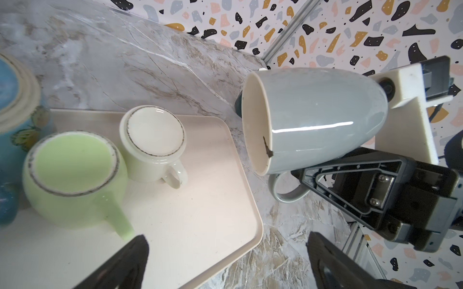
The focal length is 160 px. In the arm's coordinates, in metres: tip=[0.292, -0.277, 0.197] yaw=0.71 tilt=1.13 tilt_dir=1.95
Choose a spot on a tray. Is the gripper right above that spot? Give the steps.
Tray: pixel (198, 223)
Where the gripper would land: (154, 251)
Error right in the picture: about 0.061 m
Error up in the picture: about 0.040 m
Picture right, in the arm's axes = (cos(yaw), sin(yaw)) = (cos(0.71), sin(0.71)) = (0.758, 0.652)
Picture up, in the arm's axes = (-sin(yaw), cos(yaw)) = (-0.652, 0.758)
Move = error right * picture right + error up * picture up = 0.061 * (0.758, 0.652) + 0.040 * (-0.652, 0.758) = (0.020, 0.070) m
Goal = tip + move = (0.292, -0.277) + (0.020, 0.070) = (0.312, -0.207) m
Distance to move = sqrt(0.020^2 + 0.070^2) = 0.073 m
Lined up (within 0.02 m)? 0.073 >= 0.02, so no
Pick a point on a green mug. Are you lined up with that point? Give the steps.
Green mug: pixel (74, 171)
Where the gripper would land: (154, 251)
Error right in the picture: about -0.097 m
Error up in the picture: about 0.049 m
Picture right, in the arm's axes = (cos(yaw), sin(yaw)) = (cos(0.71), sin(0.71)) = (0.758, 0.652)
Picture up, in the arm's axes = (-sin(yaw), cos(yaw)) = (-0.652, 0.758)
Move = error right * picture right + error up * picture up = -0.097 * (0.758, 0.652) + 0.049 * (-0.652, 0.758) = (-0.105, -0.026) m
Goal = tip + move = (0.292, -0.277) + (-0.105, -0.026) = (0.187, -0.303) m
Distance to move = sqrt((-0.105)^2 + (-0.026)^2) = 0.108 m
Lined up (within 0.02 m)? 0.108 >= 0.02, so no
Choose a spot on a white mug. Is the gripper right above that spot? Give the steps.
White mug: pixel (152, 130)
Where the gripper would land: (154, 251)
Error right in the picture: about -0.051 m
Error up in the picture: about 0.120 m
Picture right, in the arm's axes = (cos(yaw), sin(yaw)) = (cos(0.71), sin(0.71)) = (0.758, 0.652)
Picture up, in the arm's axes = (-sin(yaw), cos(yaw)) = (-0.652, 0.758)
Move = error right * picture right + error up * picture up = -0.051 * (0.758, 0.652) + 0.120 * (-0.652, 0.758) = (-0.117, 0.058) m
Goal = tip + move = (0.292, -0.277) + (-0.117, 0.058) = (0.175, -0.219) m
Distance to move = sqrt((-0.117)^2 + 0.058^2) = 0.131 m
Lined up (within 0.02 m)? 0.131 >= 0.02, so no
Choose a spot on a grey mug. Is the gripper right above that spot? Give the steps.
Grey mug: pixel (312, 112)
Where the gripper would land: (154, 251)
Error right in the picture: about 0.029 m
Error up in the picture: about 0.069 m
Picture right, in the arm's axes = (cos(yaw), sin(yaw)) = (cos(0.71), sin(0.71)) = (0.758, 0.652)
Picture up, in the arm's axes = (-sin(yaw), cos(yaw)) = (-0.652, 0.758)
Move = error right * picture right + error up * picture up = 0.029 * (0.758, 0.652) + 0.069 * (-0.652, 0.758) = (-0.023, 0.071) m
Goal = tip + move = (0.292, -0.277) + (-0.023, 0.071) = (0.269, -0.206) m
Distance to move = sqrt((-0.023)^2 + 0.071^2) = 0.075 m
Lined up (within 0.02 m)? 0.075 >= 0.02, so no
